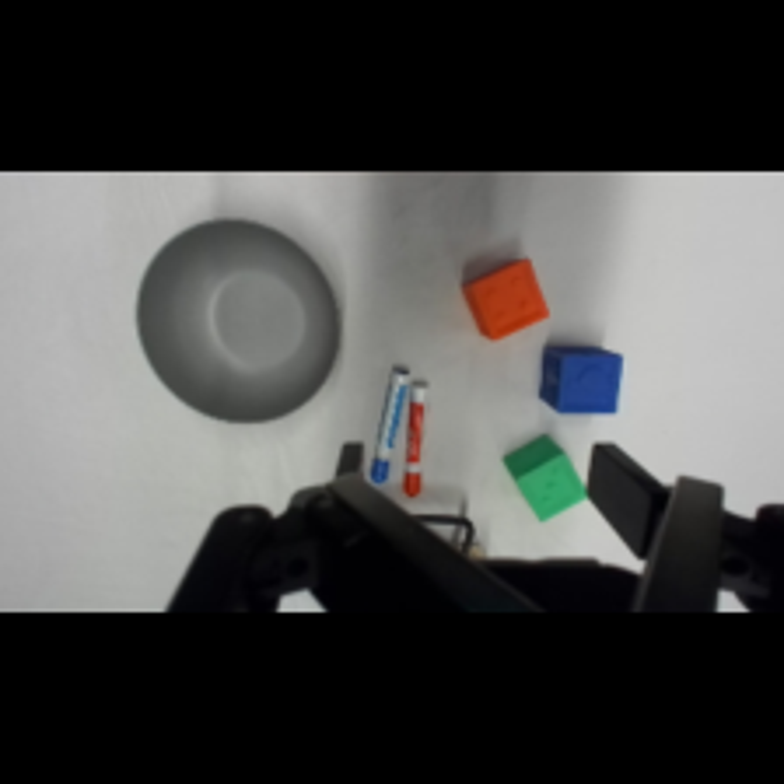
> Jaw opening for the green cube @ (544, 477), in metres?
Approx. 0.050 metres
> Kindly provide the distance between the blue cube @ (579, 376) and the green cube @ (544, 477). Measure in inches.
Approx. 4.0 inches
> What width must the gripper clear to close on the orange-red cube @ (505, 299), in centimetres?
Approx. 5.9 centimetres
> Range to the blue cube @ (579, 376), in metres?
Approx. 0.381 metres
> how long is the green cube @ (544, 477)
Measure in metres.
Approx. 0.074 metres
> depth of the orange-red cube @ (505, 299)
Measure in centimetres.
Approx. 37.1 centimetres
